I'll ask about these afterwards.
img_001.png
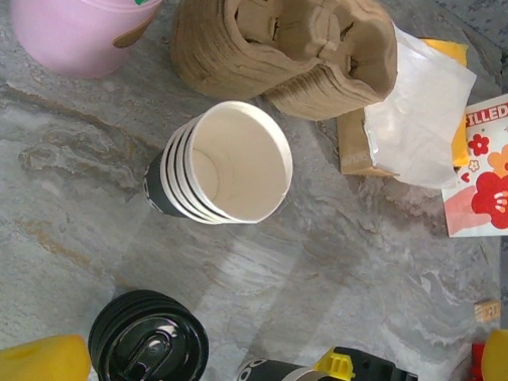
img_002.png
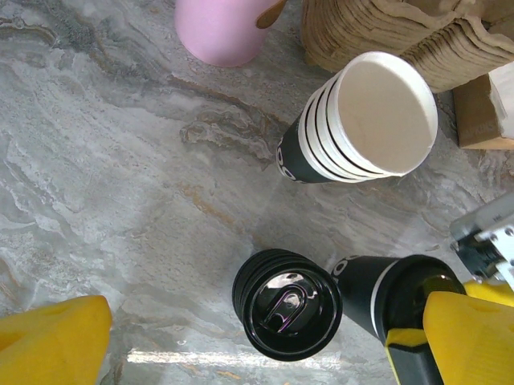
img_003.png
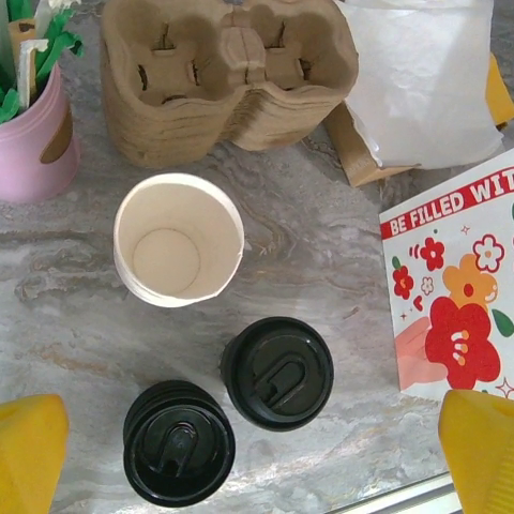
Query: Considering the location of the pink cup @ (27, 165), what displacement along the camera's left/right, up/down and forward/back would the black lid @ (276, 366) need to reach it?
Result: 198 mm to the left; 157 mm up; 13 mm forward
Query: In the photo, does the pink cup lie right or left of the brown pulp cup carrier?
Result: Left
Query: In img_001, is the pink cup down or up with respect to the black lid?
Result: Up
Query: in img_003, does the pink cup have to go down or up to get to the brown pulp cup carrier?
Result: Up
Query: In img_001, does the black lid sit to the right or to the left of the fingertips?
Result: Left
